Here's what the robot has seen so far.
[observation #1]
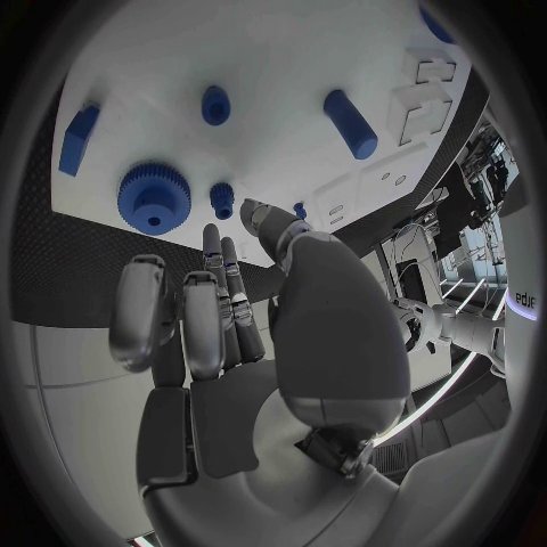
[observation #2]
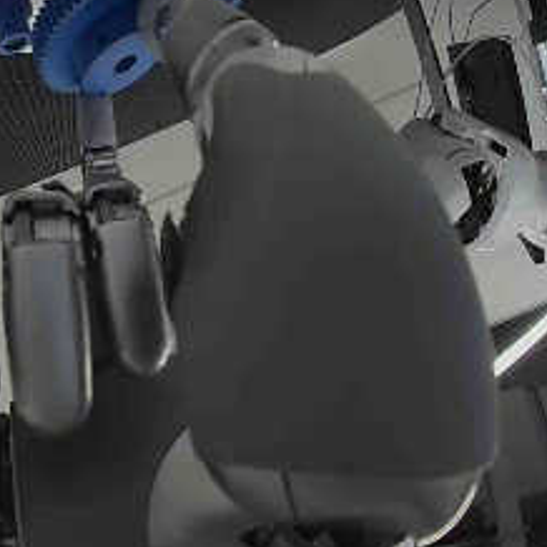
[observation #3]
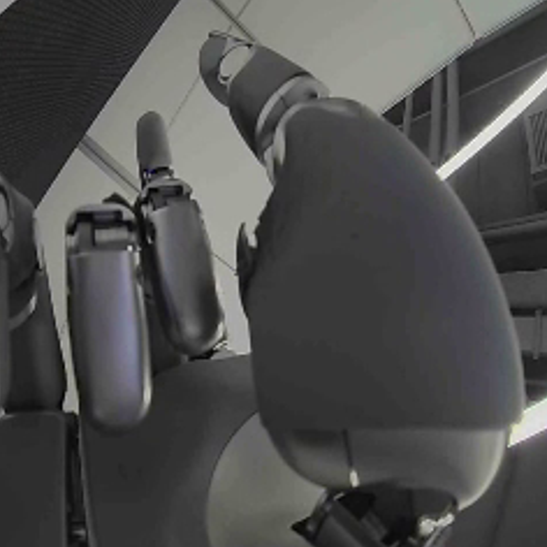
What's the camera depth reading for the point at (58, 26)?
25.5 centimetres
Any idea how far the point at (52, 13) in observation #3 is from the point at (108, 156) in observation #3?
114.2 centimetres
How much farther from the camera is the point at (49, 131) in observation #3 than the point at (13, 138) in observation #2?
15.2 centimetres
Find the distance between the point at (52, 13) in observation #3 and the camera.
22.3 centimetres
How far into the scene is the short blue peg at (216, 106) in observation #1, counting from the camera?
5.2 centimetres
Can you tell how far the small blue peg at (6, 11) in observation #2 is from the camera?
8.6 centimetres
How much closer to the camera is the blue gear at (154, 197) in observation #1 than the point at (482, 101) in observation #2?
58.6 centimetres
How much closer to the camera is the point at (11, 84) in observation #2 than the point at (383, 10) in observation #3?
104.2 centimetres
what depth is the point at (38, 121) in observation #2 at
28.9 centimetres
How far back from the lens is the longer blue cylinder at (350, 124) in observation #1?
6.2 centimetres
